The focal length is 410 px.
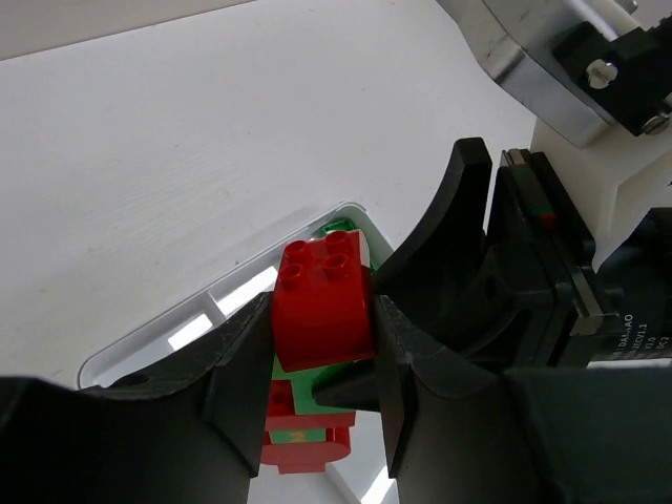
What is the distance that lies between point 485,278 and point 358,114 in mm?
418

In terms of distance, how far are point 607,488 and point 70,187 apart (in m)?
0.410

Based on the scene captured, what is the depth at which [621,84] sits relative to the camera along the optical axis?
9.4cm

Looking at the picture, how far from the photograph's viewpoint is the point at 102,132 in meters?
0.375

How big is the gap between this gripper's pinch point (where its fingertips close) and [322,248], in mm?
22

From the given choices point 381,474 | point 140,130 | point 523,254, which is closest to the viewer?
point 523,254

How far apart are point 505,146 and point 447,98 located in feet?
0.353

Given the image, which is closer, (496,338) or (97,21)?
(496,338)

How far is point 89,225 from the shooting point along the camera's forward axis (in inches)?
13.42

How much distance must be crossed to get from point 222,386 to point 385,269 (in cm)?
12.4

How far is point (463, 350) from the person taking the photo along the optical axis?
0.136 metres

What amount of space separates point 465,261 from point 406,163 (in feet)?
1.121

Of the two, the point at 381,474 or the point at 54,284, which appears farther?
the point at 381,474

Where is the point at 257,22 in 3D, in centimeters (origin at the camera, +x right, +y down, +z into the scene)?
(-10.0, -28.8, 49.9)

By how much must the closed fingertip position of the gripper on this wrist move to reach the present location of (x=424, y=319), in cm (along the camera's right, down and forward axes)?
(4.9, 1.5, 5.7)

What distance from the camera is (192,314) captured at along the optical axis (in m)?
0.334

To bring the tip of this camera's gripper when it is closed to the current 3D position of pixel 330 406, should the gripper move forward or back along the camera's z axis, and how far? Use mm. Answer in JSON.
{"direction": "forward", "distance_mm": 49}

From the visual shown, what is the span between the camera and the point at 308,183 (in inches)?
17.19

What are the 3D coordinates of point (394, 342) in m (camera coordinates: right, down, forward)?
(0.013, 0.020, 0.096)

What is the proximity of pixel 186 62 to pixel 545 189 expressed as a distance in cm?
42.4

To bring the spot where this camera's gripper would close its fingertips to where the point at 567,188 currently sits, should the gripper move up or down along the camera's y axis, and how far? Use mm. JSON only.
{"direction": "up", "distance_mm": 39}

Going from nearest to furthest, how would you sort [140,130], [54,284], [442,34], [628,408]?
[628,408]
[54,284]
[140,130]
[442,34]

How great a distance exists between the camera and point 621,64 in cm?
9.0

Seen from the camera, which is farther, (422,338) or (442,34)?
(442,34)

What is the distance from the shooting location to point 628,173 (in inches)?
4.39

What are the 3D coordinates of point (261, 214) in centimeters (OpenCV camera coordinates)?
(-7.6, -4.2, 40.4)

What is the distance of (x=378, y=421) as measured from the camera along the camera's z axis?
36.3cm
